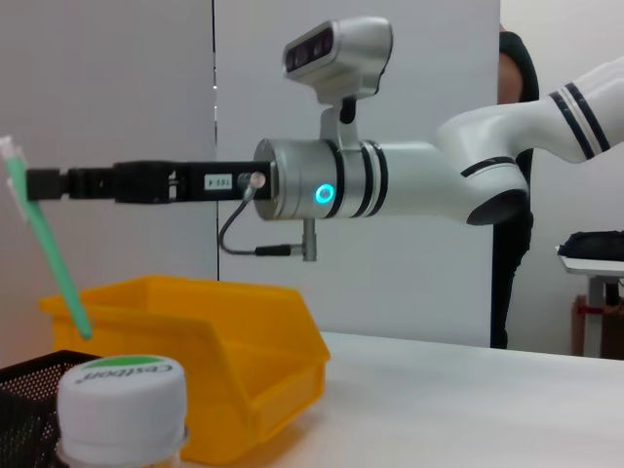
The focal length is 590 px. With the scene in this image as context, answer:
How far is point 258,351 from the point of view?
58.4 centimetres

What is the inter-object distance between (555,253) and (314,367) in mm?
2538

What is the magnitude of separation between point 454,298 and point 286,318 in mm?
348

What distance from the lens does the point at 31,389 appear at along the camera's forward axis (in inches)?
15.51

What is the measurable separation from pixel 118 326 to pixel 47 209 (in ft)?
0.582

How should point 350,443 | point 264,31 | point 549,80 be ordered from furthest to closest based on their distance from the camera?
point 549,80
point 264,31
point 350,443

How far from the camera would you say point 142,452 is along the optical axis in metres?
0.146

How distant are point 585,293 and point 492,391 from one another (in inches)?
94.70

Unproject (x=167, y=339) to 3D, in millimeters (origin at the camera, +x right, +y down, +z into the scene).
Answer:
(-109, 81, 468)

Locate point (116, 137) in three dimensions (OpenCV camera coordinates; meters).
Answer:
(-0.216, -0.113, 0.685)

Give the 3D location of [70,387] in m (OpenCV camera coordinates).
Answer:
(-0.058, 0.037, 0.148)

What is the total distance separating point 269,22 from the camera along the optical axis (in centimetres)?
86.0

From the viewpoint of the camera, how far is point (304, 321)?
561 mm

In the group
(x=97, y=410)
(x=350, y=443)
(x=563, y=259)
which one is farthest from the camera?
(x=563, y=259)

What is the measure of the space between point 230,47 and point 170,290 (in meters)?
0.421

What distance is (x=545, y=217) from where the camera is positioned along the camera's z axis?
279.7cm

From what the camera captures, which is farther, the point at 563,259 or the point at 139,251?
the point at 563,259

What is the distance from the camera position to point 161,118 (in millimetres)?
766

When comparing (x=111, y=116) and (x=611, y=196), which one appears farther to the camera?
(x=611, y=196)

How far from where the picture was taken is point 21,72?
559 millimetres

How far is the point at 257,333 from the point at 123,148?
282 millimetres

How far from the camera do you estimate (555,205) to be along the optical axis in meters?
2.776

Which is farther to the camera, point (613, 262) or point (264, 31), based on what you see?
point (613, 262)
